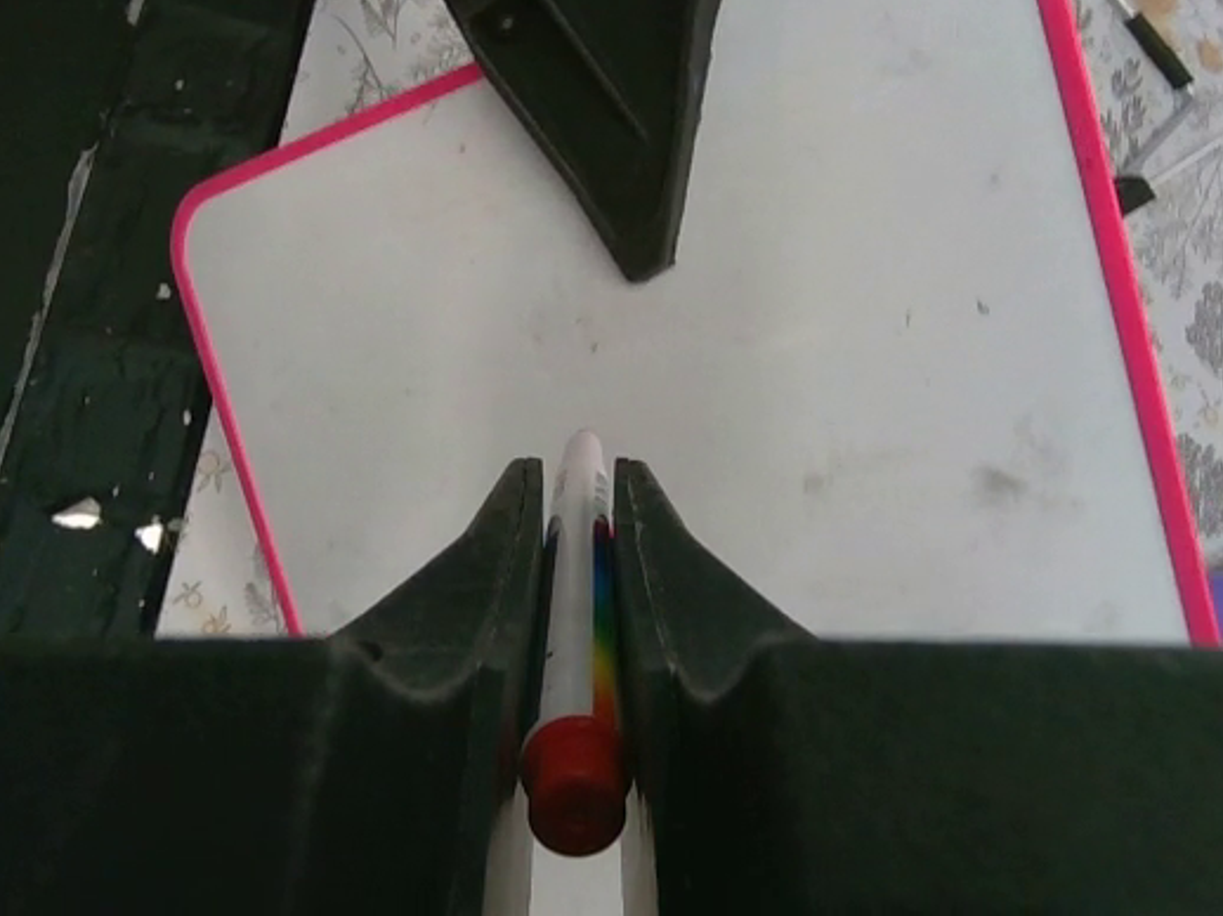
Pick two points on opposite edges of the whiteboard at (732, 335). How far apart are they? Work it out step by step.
Real size ≈ 25.8 cm
Opposite edges: (235, 454), (1124, 242)
Size in pixels = √((1124 - 235)² + (454 - 242)²) = 914 px
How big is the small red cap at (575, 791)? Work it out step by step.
Real size ≈ 1.1 cm
Opposite edges: (565, 720), (585, 855)
Size in pixels = √((585 - 565)² + (855 - 720)²) = 136 px
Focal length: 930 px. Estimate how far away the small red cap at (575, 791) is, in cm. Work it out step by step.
Depth = focal length × real size / size in pixels = 930 × 1.1 / 136 = 7.5 cm
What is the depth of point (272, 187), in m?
0.283
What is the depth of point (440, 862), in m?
0.060
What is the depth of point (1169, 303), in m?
0.513
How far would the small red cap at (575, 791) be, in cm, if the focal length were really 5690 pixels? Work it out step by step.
Depth = focal length × real size / size in pixels = 5690 × 1.1 / 136 = 46.0 cm
